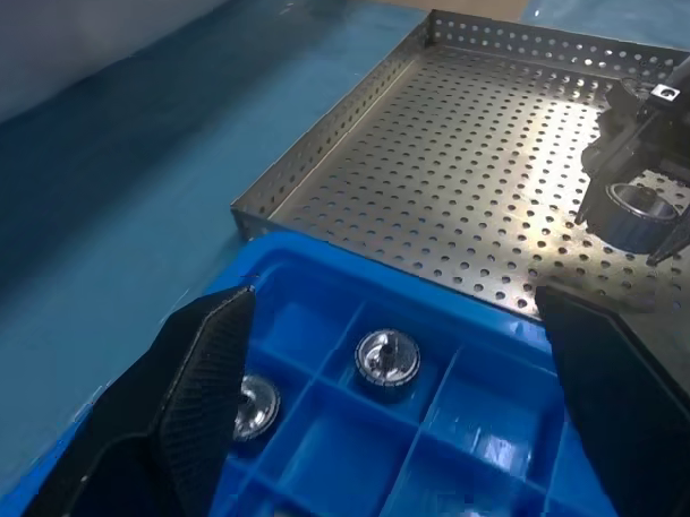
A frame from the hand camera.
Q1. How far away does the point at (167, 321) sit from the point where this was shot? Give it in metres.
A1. About 0.081 metres.

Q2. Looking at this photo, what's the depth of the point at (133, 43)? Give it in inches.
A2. About 21.6 inches.

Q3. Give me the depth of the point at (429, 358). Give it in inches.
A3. About 9.4 inches.

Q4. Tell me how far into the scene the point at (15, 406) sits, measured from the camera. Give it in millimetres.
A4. About 259 millimetres.

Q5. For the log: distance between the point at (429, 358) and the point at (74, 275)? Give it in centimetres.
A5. About 26.4 centimetres.

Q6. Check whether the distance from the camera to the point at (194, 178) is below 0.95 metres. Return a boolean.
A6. True

